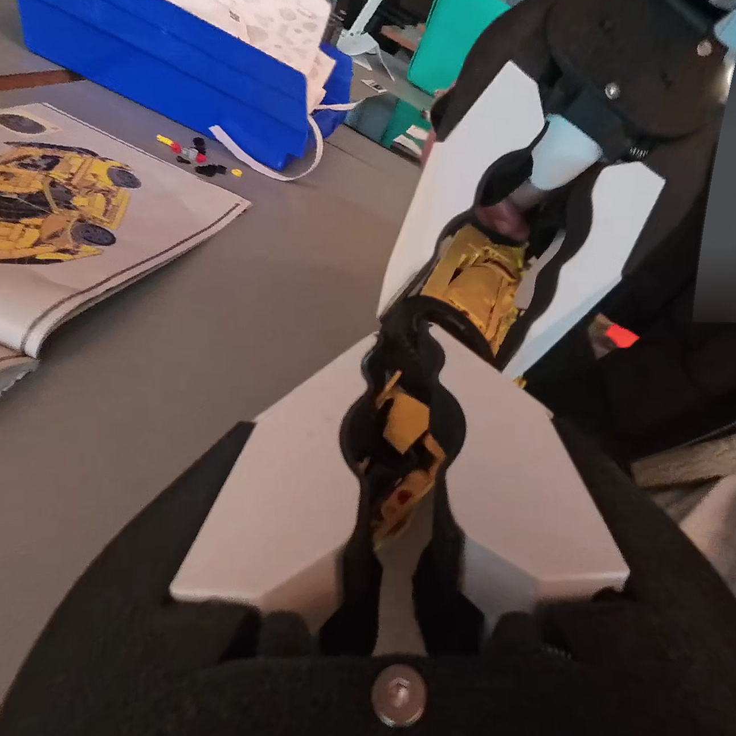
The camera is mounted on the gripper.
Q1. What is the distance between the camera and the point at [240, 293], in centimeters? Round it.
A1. Its depth is about 34 centimeters.

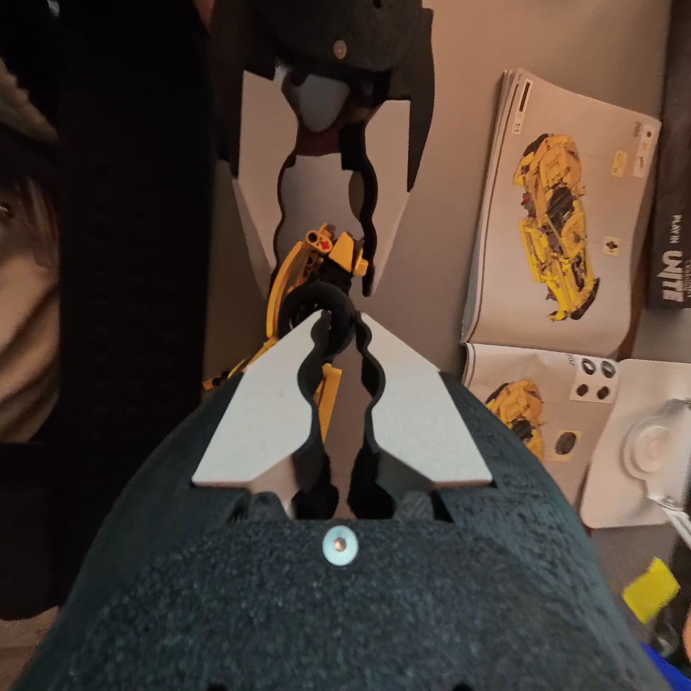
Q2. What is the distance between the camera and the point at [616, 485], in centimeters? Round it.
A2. Its depth is about 38 centimeters.

